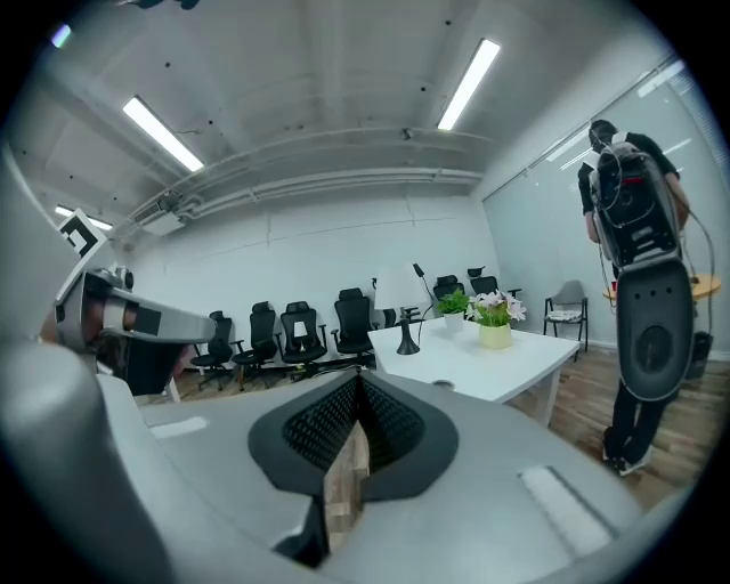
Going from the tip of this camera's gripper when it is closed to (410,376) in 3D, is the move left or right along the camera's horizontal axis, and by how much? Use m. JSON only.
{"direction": "right", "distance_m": 0.137}

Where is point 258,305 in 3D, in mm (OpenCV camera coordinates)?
(-1572, 257, 2313)

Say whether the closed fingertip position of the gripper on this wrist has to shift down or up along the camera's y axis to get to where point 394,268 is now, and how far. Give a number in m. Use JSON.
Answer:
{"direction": "up", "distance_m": 0.124}

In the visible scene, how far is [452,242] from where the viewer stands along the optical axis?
2688mm

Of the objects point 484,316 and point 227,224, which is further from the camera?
point 227,224

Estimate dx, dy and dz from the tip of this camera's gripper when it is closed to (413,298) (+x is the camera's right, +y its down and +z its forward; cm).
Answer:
(17.9, -1.6, 48.8)

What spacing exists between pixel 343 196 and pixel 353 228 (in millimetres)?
610

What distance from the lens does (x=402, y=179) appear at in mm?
2365

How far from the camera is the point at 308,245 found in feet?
8.31

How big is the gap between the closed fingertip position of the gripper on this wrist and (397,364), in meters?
0.51

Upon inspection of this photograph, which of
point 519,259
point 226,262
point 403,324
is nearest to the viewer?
point 403,324

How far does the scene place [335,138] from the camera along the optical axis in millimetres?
2002

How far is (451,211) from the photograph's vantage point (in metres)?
2.75

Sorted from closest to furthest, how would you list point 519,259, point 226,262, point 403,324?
1. point 403,324
2. point 519,259
3. point 226,262

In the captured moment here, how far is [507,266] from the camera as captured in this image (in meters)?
2.31

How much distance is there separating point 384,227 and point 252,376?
304.9cm

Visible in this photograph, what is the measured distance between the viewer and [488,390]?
0.30 meters

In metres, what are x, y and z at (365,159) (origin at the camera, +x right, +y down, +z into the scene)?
(0.015, -2.132, 2.471)

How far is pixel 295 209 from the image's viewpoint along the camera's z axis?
8.447 feet

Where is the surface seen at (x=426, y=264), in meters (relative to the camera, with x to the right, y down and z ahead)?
(0.974, -0.377, 2.638)

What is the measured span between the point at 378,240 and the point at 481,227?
1.97 m

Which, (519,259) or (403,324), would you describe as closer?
(403,324)

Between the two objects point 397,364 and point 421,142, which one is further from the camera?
point 421,142

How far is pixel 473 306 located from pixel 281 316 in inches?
90.84

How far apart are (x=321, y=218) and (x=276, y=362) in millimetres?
2322

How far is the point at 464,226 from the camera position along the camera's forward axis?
2724 mm

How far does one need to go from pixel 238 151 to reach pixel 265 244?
4.840 ft
